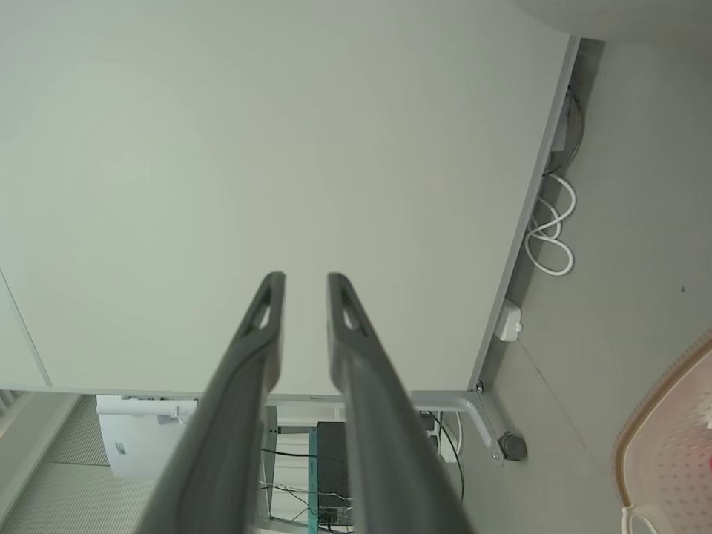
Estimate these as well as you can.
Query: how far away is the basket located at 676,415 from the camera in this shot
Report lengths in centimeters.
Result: roughly 42.3 cm
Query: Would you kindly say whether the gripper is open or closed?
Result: The gripper is open, with a gap between its two fingers.
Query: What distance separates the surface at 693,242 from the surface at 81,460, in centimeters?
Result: roughly 376.4 cm
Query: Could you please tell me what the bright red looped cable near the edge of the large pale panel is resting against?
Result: The looped cable is white, not red.
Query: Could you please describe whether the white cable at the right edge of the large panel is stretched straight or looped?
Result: It is loosely looped.
